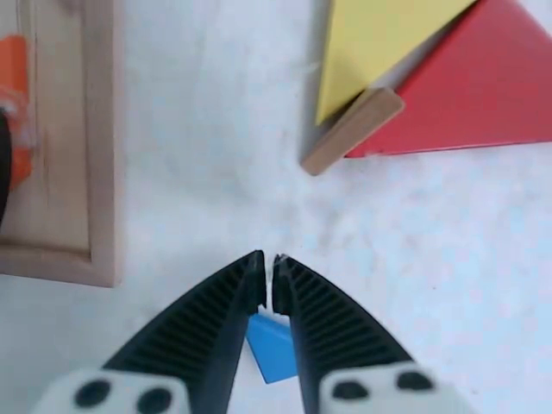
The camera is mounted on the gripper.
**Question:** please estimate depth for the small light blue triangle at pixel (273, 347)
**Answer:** It's about 6.6 inches away.

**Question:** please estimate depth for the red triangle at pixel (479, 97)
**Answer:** It's about 5.1 inches away.

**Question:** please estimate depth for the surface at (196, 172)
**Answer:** It's about 5.9 inches away.

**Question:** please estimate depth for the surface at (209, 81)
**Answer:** It's about 5.5 inches away.

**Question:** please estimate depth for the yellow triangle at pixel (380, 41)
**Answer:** It's about 4.9 inches away.

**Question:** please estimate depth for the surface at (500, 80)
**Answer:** It's about 5.0 inches away.

